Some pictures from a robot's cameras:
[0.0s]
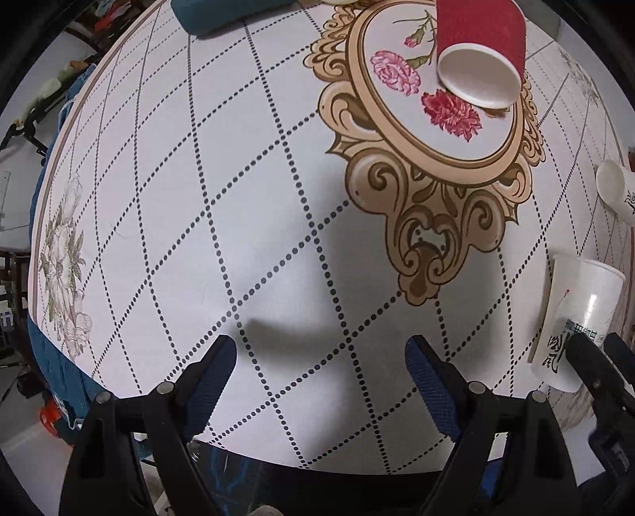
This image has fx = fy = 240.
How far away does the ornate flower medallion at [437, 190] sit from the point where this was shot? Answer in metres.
0.140 m

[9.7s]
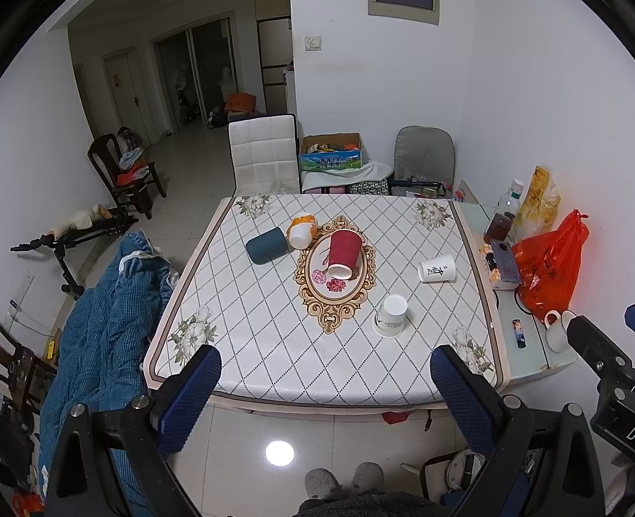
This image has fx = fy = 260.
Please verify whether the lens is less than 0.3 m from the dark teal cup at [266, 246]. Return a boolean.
False

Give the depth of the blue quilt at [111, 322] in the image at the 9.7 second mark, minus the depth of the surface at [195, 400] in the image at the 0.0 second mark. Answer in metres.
0.805 m

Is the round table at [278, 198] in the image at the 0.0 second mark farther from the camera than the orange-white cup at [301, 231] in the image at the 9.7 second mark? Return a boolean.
False

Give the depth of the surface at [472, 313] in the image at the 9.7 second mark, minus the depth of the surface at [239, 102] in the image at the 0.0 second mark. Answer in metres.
0.454 m

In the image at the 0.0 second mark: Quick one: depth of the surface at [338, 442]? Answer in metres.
0.145 m

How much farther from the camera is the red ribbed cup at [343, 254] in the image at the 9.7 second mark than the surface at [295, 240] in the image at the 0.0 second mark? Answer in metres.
0.520 m

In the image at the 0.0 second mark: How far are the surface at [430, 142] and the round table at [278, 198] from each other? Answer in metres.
0.111 m

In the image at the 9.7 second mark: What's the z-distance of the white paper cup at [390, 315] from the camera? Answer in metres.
0.517 m

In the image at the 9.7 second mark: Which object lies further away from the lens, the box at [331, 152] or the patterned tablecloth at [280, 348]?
The box

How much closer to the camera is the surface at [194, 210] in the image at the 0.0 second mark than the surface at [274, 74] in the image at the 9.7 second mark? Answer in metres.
3.113 m

